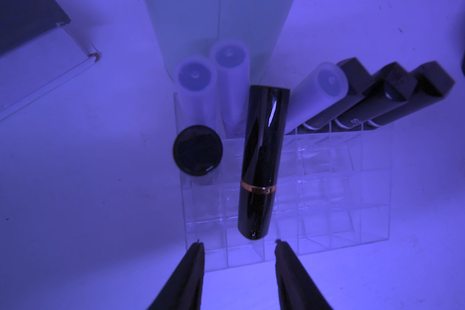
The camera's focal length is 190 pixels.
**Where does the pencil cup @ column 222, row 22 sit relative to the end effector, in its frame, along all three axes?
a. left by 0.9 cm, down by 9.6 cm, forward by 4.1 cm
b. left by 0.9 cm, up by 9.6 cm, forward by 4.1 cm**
b. left by 0.9 cm, up by 9.6 cm, forward by 4.1 cm

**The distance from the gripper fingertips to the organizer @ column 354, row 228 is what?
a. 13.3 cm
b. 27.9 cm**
a. 13.3 cm

